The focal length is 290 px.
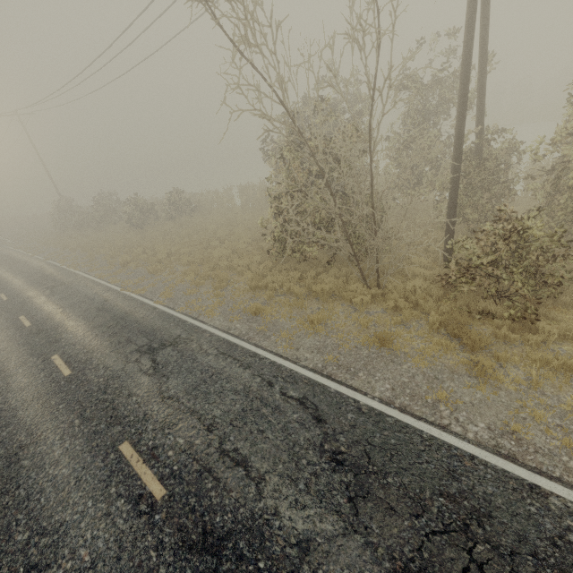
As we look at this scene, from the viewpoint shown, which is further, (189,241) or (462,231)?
(189,241)

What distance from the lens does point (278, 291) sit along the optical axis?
425 inches

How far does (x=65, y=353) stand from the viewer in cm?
980

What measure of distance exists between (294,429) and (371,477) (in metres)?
1.62

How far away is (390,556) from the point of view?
3.79 metres

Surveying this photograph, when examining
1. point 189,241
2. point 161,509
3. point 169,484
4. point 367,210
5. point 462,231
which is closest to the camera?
point 161,509

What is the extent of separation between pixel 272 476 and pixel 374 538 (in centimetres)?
177

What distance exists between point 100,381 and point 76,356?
2.21m

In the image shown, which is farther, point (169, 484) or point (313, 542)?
point (169, 484)

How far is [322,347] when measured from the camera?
788 centimetres

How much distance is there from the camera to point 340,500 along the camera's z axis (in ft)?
14.6

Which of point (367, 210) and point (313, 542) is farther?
point (367, 210)

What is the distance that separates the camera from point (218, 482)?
199 inches

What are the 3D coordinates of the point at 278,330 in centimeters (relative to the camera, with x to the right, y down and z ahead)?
(-24, 138, 894)

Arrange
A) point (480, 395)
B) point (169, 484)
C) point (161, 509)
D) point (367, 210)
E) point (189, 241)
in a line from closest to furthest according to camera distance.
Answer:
point (161, 509) < point (169, 484) < point (480, 395) < point (367, 210) < point (189, 241)

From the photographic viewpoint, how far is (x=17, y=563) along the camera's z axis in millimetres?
4637

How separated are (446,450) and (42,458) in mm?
8222

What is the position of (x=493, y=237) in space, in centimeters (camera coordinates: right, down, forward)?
(491, -116, 679)

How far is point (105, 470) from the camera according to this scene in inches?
225

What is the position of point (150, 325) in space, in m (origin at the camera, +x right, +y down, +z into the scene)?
(-4.92, 1.41, 10.40)

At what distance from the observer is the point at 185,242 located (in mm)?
17859
